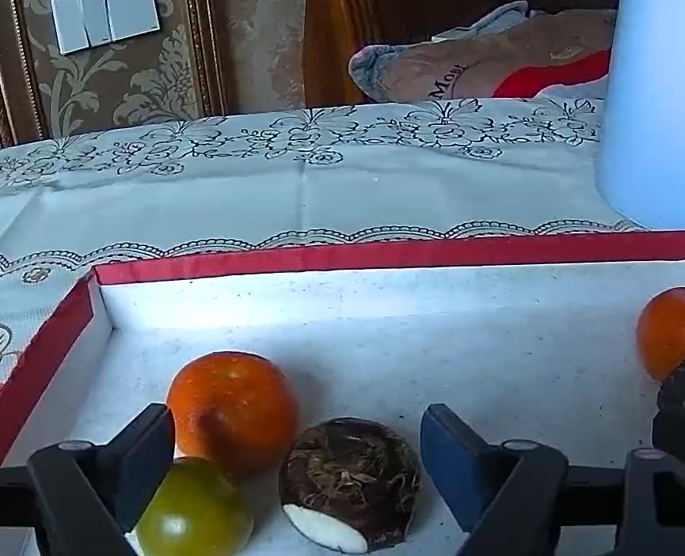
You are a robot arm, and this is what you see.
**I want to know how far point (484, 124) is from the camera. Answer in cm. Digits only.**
50.1

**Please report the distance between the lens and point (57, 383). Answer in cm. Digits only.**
20.9

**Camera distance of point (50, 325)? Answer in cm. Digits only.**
21.2

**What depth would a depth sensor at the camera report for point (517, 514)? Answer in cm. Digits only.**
7.7

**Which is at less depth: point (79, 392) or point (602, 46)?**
point (79, 392)

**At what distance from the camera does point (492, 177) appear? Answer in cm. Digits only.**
39.3

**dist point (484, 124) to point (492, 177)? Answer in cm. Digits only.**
12.9

